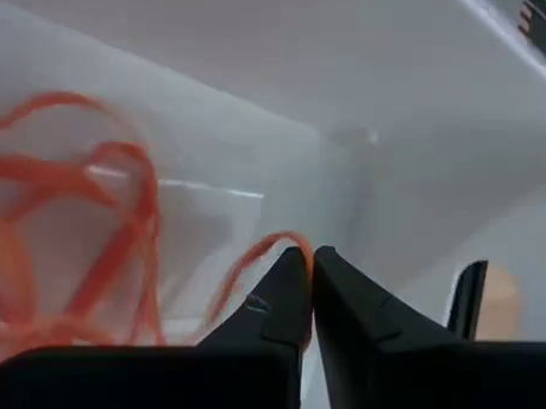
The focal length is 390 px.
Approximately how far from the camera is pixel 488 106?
3.67 inches

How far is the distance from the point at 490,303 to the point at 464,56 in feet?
0.25

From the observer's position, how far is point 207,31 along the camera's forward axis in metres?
0.10

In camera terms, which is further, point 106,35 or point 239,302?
point 239,302

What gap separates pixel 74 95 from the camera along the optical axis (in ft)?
0.33

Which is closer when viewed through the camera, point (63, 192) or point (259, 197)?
point (63, 192)

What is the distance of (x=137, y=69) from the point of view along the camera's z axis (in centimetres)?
10.7

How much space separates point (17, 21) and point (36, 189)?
4.0cm

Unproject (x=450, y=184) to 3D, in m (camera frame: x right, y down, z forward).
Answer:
(0.057, -0.006, 0.124)

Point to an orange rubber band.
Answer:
(248, 256)

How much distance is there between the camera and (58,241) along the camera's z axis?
0.10 meters

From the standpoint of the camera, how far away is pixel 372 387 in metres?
0.06

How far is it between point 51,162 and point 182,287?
50 millimetres

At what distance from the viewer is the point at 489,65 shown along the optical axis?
0.08 m

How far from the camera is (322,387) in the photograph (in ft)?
0.51

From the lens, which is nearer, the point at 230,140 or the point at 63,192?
the point at 63,192

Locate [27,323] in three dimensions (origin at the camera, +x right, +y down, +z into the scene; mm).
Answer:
(-60, 29, 96)

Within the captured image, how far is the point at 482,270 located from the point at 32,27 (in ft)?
0.46
